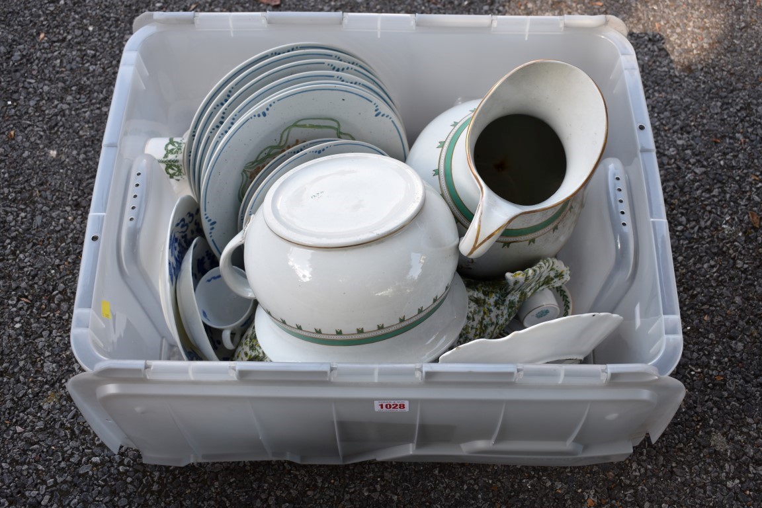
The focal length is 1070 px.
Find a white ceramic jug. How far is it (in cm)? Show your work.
Position in the image: (516, 164)
Endpoints: (462, 273), (567, 63)
Size in pixels = sqrt((567 - 462)^2 + (273 - 63)^2) = 235 px
True size: about 20.2 cm
Distance from the camera = focal length * true size / size in pixels = 1070 * 20.2 / 235 = 92.0 cm
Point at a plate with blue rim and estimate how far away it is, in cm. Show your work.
Position in the image: (282, 133)
Endpoints: (201, 191), (375, 96)
Size in pixels = sqrt((375 - 201)^2 + (191 - 96)^2) = 198 px
True size: about 18.2 cm
Distance from the camera = focal length * true size / size in pixels = 1070 * 18.2 / 198 = 98.4 cm
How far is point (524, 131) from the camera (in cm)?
95.4
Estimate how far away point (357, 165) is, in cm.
89.9
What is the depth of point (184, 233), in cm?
100.2
